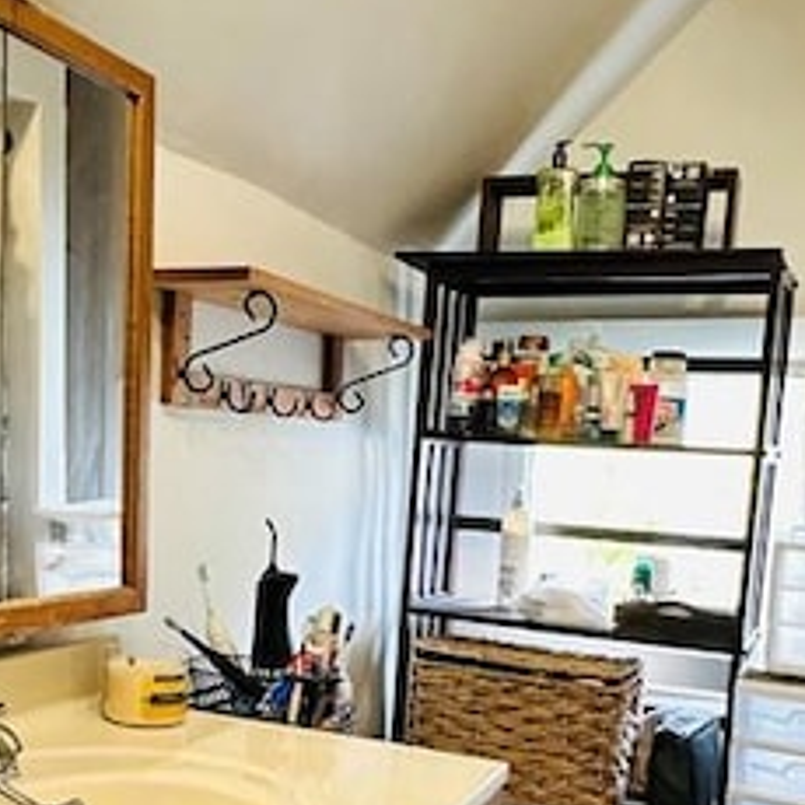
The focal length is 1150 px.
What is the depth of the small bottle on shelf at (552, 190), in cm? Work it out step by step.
Endpoints: (558, 142), (554, 252)
Real size ≈ 23.8 cm
Size in pixels = √((558 - 554)² + (252 - 142)²) = 110 px
Depth = focal length · real size / size in pixels = 1150 · 23.8 / 110 = 248.8 cm
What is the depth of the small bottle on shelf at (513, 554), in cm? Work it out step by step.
Endpoints: (518, 497), (513, 612)
Real size ≈ 26.1 cm
Size in pixels = √((518 - 513)² + (612 - 497)²) = 115 px
Depth = focal length · real size / size in pixels = 1150 · 26.1 / 115 = 261.0 cm
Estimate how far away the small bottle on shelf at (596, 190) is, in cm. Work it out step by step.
Endpoints: (600, 142), (598, 252)
Real size ≈ 23.4 cm
Size in pixels = √((600 - 598)² + (252 - 142)²) = 110 px
Depth = focal length · real size / size in pixels = 1150 · 23.4 / 110 = 244.6 cm
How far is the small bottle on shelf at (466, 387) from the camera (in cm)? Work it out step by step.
Endpoints: (476, 338), (463, 435)
Real size ≈ 22.0 cm
Size in pixels = √((476 - 463)² + (435 - 338)²) = 98 px
Depth = focal length · real size / size in pixels = 1150 · 22.0 / 98 = 258.2 cm
